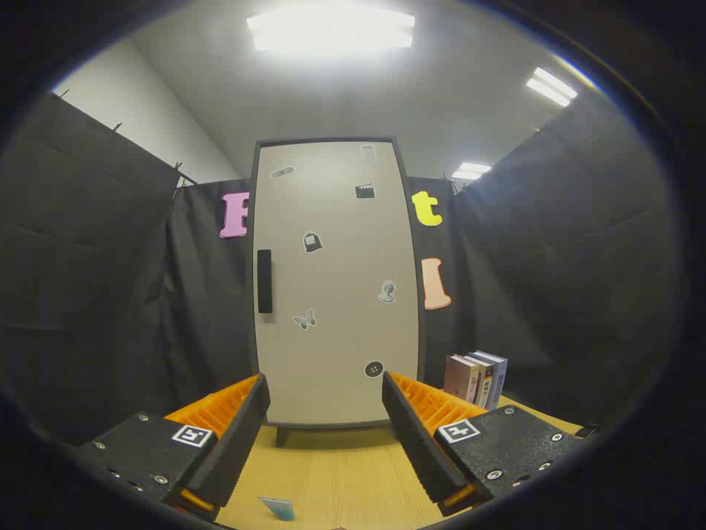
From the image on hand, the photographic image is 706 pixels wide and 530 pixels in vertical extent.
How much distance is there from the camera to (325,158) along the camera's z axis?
53.1 centimetres

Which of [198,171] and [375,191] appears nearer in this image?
[375,191]

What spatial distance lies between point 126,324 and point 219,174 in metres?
2.156

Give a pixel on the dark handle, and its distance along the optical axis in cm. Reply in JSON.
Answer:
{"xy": [265, 282], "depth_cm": 45.6}

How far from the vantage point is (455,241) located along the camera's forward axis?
1280 millimetres

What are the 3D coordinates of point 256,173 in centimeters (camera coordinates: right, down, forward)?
(-22.8, -25.9, 51.4)

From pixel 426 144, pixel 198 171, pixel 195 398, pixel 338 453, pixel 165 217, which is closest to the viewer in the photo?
pixel 338 453

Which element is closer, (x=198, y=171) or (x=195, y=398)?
(x=195, y=398)

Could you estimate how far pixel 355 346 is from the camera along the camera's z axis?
454 millimetres

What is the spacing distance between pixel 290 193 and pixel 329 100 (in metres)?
2.071

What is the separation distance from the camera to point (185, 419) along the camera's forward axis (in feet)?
0.211

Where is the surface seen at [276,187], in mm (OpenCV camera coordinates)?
(-170, -207, 509)

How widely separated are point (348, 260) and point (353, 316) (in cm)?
13.1

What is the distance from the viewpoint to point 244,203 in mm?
1327

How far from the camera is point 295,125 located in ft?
6.960

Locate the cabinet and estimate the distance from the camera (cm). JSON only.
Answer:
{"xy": [335, 283], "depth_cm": 47.7}

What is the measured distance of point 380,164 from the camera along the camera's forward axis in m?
0.537

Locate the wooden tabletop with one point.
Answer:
(332,472)

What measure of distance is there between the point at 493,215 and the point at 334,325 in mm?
1003

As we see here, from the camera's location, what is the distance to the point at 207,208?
4.181ft
